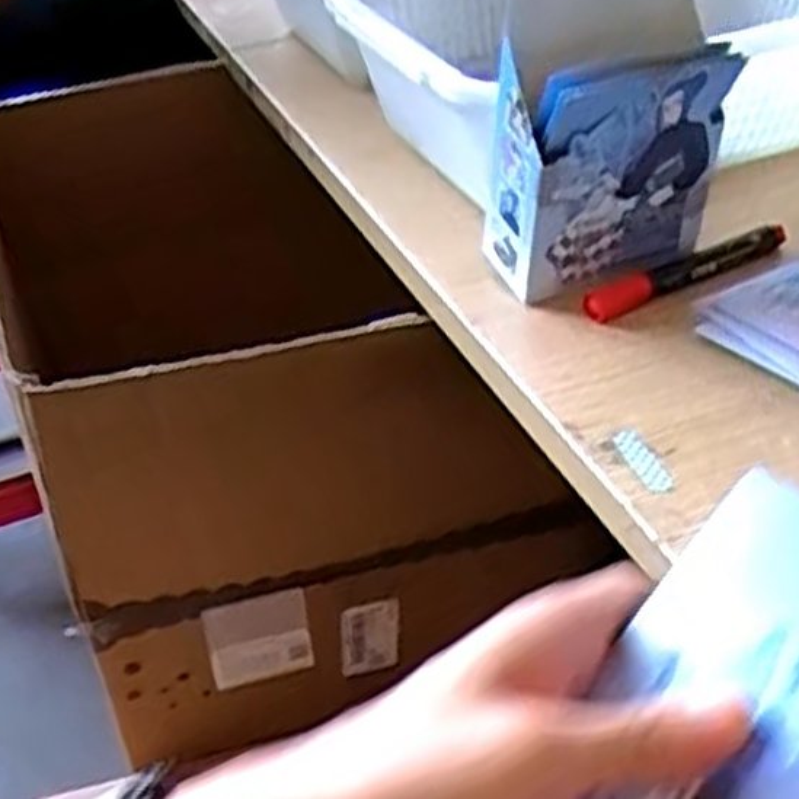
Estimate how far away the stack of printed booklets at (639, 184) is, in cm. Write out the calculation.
Opposite edges: (740, 54), (557, 292)
Actual size ≈ 16.5 cm
Size in the image = √((740 − 557)² + (292 − 54)²) = 300 px
Focal length ≈ 1130 px
Distance = focal length × actual size / size in the image = 1130 × 16.5 / 300 = 62.1 cm
